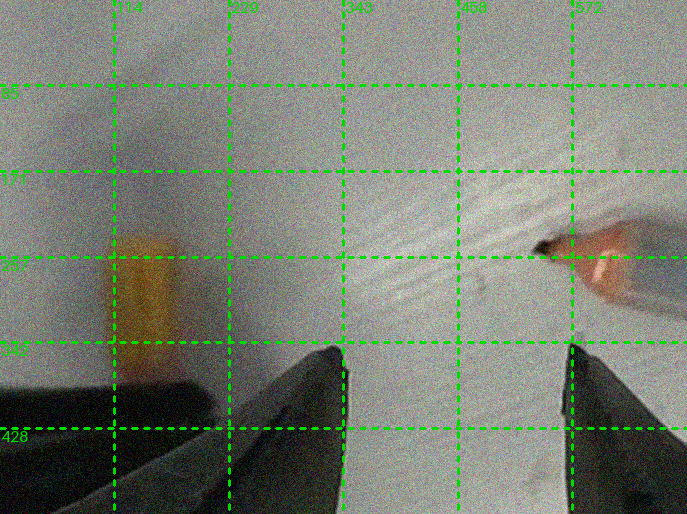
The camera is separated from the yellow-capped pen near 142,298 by 36 cm.
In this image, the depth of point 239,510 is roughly 9 cm.
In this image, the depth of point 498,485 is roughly 31 cm.
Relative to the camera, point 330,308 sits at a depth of 33 cm.
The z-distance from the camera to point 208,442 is 11 cm.
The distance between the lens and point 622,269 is 27 cm.
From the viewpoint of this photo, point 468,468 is 31 cm away.
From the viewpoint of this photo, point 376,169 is 31 cm away.
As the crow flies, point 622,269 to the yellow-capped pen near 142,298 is 18 cm.
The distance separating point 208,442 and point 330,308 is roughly 22 cm.
